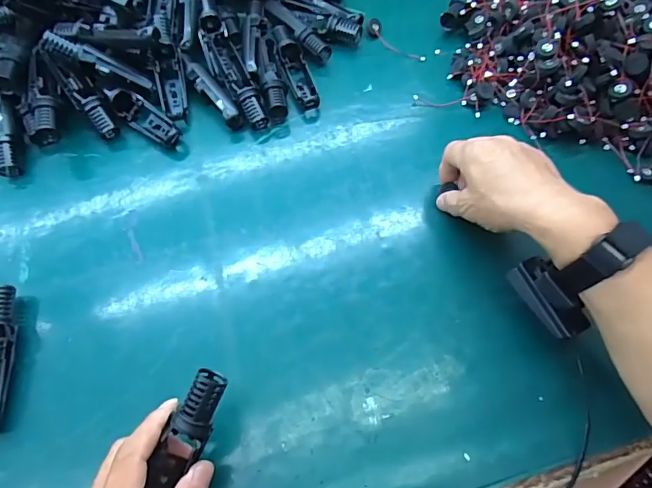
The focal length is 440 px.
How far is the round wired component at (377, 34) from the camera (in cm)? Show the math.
Endpoints: (370, 19), (424, 61)
Physical size ≈ 8.8 cm
Size in the image = √((424 − 370)² + (61 − 19)²) = 68 px
Depth = focal length × physical size / size in the image = 440 × 8.8 / 68 = 56.9 cm
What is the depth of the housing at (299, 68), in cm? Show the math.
Endpoints: (278, 24), (311, 110)
Physical size ≈ 11.0 cm
Size in the image = √((311 − 278)² + (110 − 24)²) = 92 px
Depth = focal length × physical size / size in the image = 440 × 11.0 / 92 = 52.6 cm
